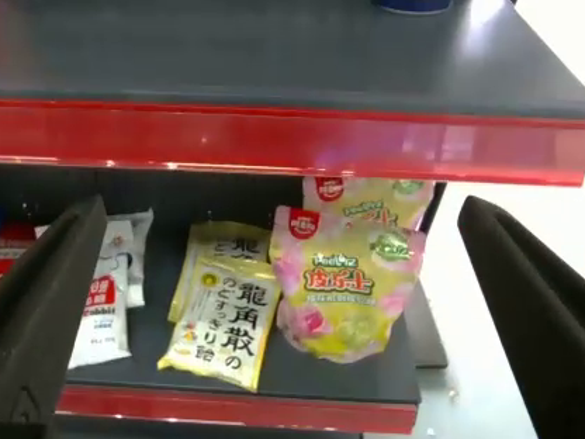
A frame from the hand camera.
Q: Would the pink-green bag at (343, 279) be more than 300 millimeters from the camera in this shot?
A: yes
Q: Hey, which is nearer the camera, the yellow packet at (224, 320) or point (530, 331)?
A: point (530, 331)
Q: the depth at point (14, 40)?
A: 323 millimeters
Q: Say the depth of point (456, 408).
A: 1127 millimeters
Q: whats closer to the camera point (518, 272) or point (315, 3)
A: point (518, 272)
Q: Has point (308, 103) got more than 600 millimeters of space between it and the camera?
A: no
Q: Quick one: depth of point (574, 13)?
A: 2587 millimeters
